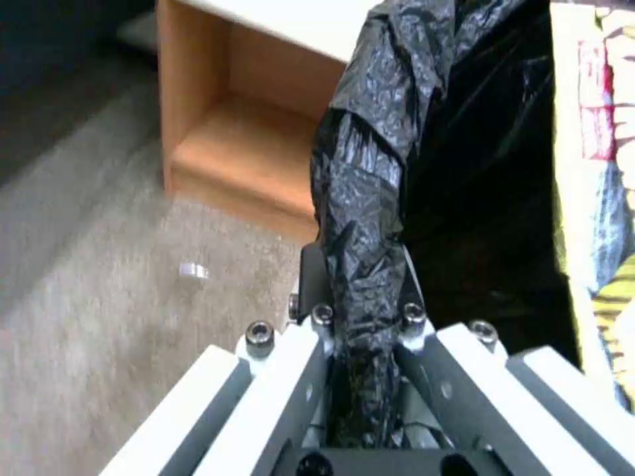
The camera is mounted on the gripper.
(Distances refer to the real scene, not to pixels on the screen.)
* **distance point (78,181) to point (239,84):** 39.5 centimetres
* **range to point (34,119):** 64.7 centimetres
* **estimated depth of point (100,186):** 59.0 centimetres
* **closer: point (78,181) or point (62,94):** point (78,181)
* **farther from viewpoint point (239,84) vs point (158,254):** point (239,84)
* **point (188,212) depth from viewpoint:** 61.0 centimetres
